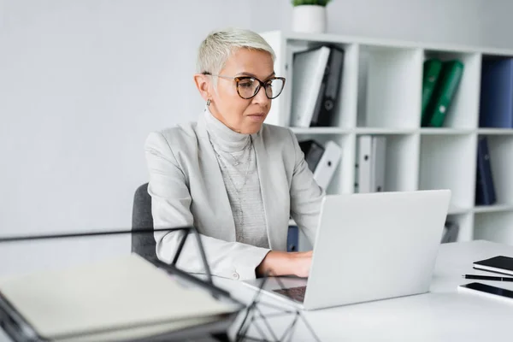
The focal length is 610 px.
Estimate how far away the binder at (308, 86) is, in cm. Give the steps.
Edge pixels: (313, 49), (294, 126)
True size: about 34.6 cm
Size in the image = sqrt((313 - 294)^2 + (126 - 49)^2) = 79 px
Depth = focal length * true size / size in the image = 610 * 34.6 / 79 = 267.2 cm
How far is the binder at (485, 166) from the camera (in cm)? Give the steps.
Edge pixels: (485, 136), (485, 205)
True size: about 35.6 cm
Size in the image = 205 - 136 = 69 px
Depth = focal length * true size / size in the image = 610 * 35.6 / 69 = 314.7 cm
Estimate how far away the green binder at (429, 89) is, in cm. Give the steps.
Edge pixels: (425, 60), (422, 124)
True size: about 31.2 cm
Size in the image = sqrt((425 - 422)^2 + (124 - 60)^2) = 64 px
Depth = focal length * true size / size in the image = 610 * 31.2 / 64 = 297.4 cm
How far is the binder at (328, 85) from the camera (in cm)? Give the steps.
Edge pixels: (338, 46), (321, 126)
True size: about 35.8 cm
Size in the image = sqrt((338 - 321)^2 + (126 - 46)^2) = 82 px
Depth = focal length * true size / size in the image = 610 * 35.8 / 82 = 266.3 cm
